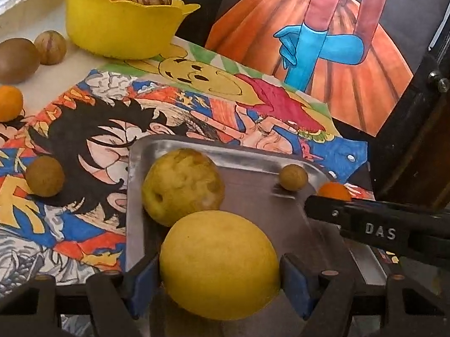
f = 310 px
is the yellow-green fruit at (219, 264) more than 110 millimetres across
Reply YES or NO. NO.
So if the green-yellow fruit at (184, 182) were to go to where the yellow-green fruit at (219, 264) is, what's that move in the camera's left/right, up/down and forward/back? Right 21 millimetres, down 33 millimetres, back 57 millimetres.
